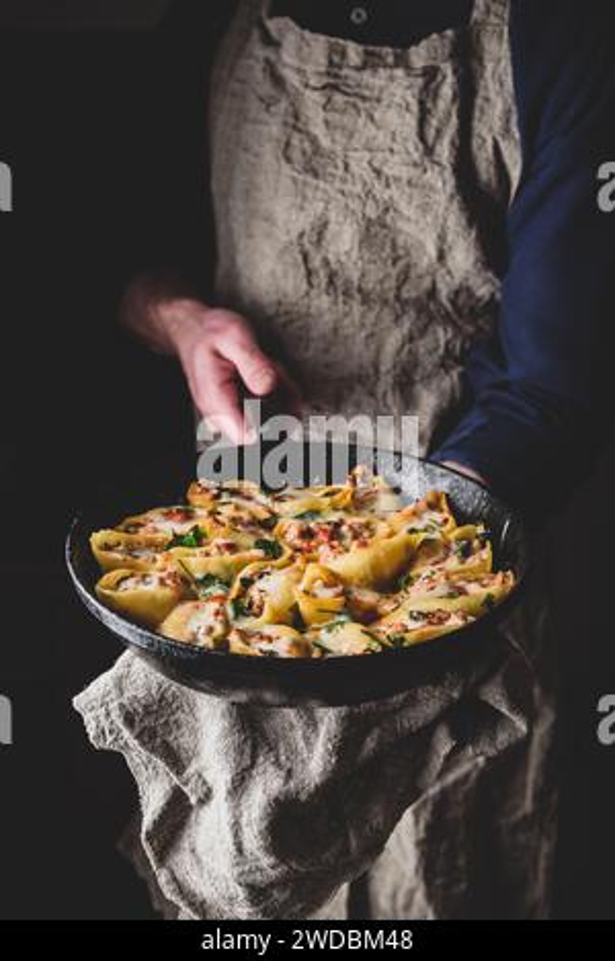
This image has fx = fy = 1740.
depth from camera for the baked pasta at (300, 570)
A) 234 centimeters
B) 116 centimeters
Answer: B
depth from camera for point (486, 355)
A) 149 centimeters
B) 72 centimeters
C) 17 centimeters
D) 35 centimeters
Answer: A
depth from camera for the black pan at (304, 671)
A) 205 centimeters
B) 102 centimeters
C) 72 centimeters
D) 145 centimeters
Answer: B
depth from camera for the beige kitchen towel at (302, 783)
A) 175 centimeters
B) 115 centimeters
C) 50 centimeters
D) 76 centimeters
Answer: B
depth from camera for point (505, 519)
A) 261 centimeters
B) 120 centimeters
Answer: B
depth from camera for point (46, 509)
A) 230 centimeters
B) 158 centimeters
Answer: B
So how far away from us is point (99, 521) in this picture?
A) 121 centimeters
B) 193 centimeters
Answer: A
